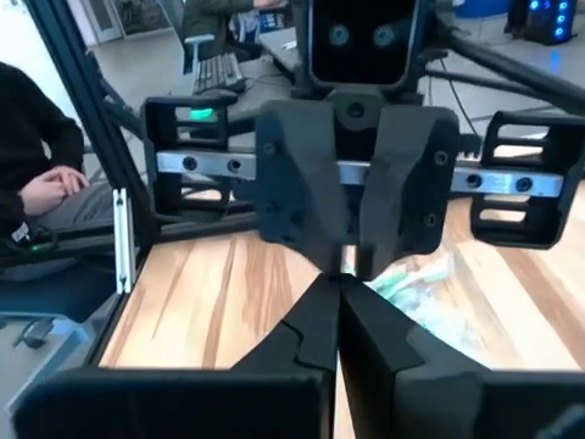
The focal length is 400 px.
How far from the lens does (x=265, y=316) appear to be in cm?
47.6

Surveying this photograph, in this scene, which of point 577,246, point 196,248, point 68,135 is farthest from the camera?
point 68,135

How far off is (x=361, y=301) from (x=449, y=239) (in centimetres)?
49.6

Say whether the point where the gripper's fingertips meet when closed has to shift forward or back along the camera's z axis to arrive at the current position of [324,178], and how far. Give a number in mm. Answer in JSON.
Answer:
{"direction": "forward", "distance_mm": 23}

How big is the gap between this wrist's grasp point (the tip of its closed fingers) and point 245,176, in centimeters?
8.5

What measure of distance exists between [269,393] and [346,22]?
0.17 meters

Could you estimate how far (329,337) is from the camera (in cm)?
6.8

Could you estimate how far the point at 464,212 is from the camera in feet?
1.91

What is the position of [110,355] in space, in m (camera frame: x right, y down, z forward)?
(-0.215, 0.160, 0.466)

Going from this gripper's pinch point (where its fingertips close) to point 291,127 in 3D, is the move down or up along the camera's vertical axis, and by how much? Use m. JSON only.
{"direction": "up", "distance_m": 0.053}

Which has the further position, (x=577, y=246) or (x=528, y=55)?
(x=528, y=55)

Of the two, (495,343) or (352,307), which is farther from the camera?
(495,343)

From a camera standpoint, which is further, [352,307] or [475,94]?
[475,94]

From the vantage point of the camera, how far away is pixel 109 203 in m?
1.02

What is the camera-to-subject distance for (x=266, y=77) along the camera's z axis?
3.758 ft

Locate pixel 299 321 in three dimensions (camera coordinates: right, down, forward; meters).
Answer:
(0.001, 0.019, 0.075)

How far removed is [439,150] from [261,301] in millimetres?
386

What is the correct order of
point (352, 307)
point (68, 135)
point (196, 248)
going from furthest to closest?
1. point (68, 135)
2. point (196, 248)
3. point (352, 307)

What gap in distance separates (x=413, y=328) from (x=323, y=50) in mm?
141

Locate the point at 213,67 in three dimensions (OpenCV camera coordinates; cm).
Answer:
(-24.7, -47.8, 124.6)

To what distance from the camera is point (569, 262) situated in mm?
464

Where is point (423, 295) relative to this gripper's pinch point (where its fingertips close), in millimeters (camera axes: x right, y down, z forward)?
(138, 69, 341)

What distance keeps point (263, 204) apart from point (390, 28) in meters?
0.09

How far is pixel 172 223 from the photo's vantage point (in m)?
0.67

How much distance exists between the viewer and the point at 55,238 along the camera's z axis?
2.207 ft

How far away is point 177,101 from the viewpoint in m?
0.17

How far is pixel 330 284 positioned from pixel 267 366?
0.128 feet
